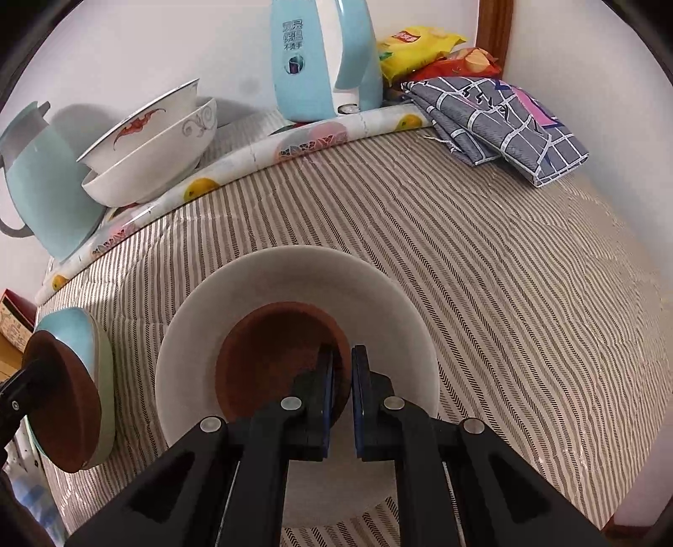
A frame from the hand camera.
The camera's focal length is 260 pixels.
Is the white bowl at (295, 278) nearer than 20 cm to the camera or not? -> Yes.
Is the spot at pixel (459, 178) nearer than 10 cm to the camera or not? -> No.
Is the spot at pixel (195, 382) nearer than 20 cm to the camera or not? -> Yes.
